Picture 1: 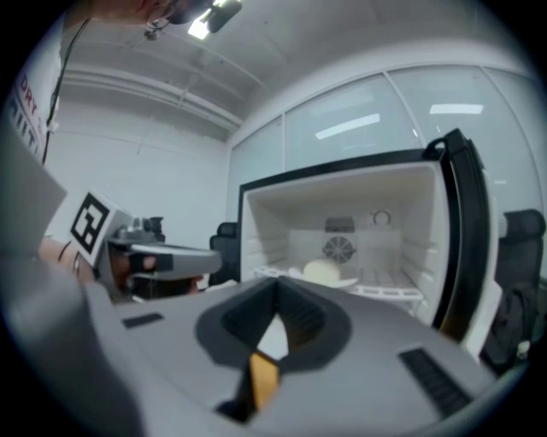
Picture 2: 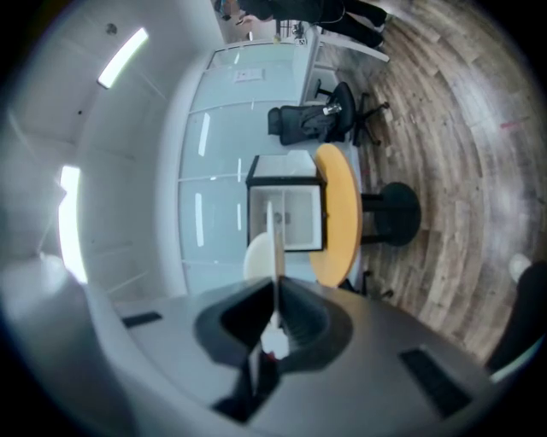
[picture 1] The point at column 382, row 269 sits 11 in from the camera.
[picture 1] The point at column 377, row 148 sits 24 in from the camera.
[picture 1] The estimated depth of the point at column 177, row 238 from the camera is 58 in.
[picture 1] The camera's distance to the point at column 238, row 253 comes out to 12 in.
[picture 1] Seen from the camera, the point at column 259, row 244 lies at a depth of 13 in.
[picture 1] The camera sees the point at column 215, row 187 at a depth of 75 in.
